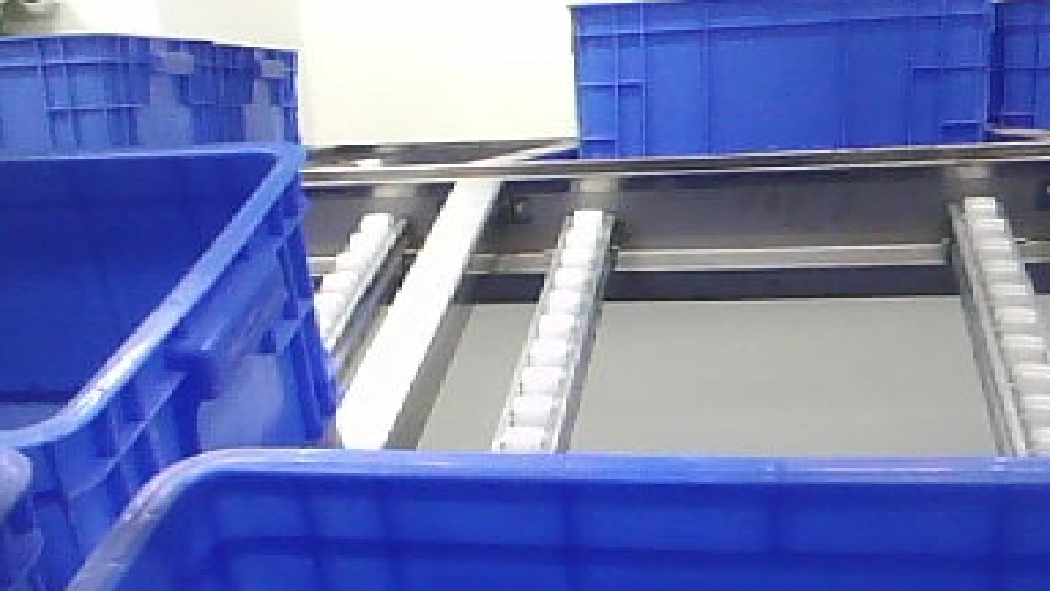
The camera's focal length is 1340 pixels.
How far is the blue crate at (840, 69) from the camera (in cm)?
130.4
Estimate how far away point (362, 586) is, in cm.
47.9
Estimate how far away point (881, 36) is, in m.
1.316
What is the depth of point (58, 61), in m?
1.489
